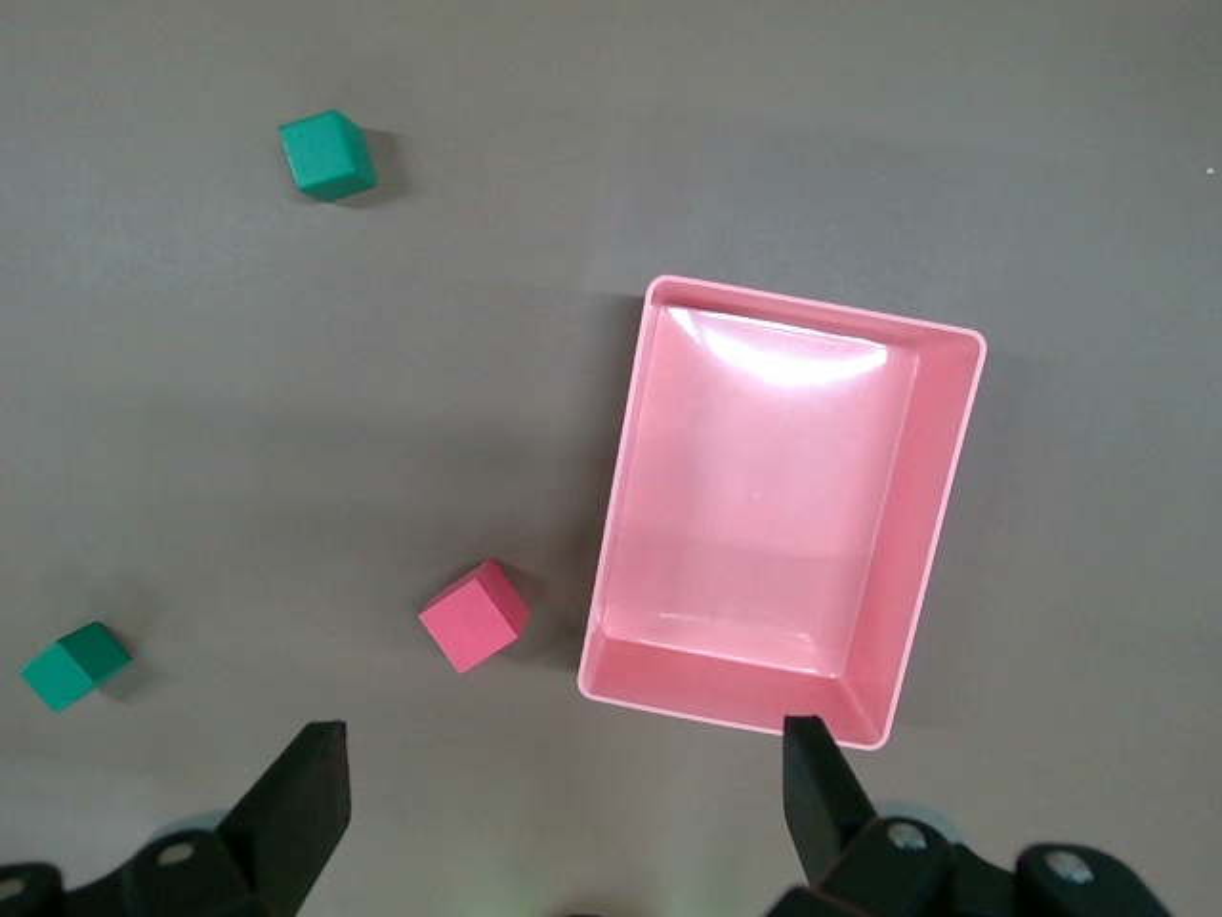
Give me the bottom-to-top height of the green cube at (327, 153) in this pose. 4.8 centimetres.
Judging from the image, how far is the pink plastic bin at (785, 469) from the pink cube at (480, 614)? 28.0 centimetres.
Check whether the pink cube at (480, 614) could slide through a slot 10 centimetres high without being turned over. Yes.
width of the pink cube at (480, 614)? 8.0 centimetres.
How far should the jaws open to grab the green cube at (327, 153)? 6.1 centimetres.
